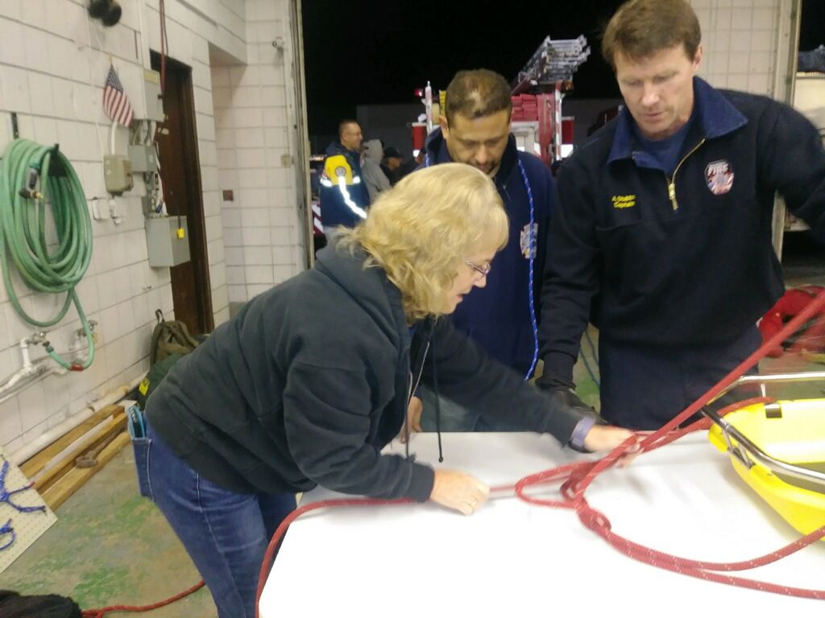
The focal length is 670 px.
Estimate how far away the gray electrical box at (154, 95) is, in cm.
373.2
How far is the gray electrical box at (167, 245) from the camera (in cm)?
378.7
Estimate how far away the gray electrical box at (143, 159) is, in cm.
356.1
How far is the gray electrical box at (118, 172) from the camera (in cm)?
333.6
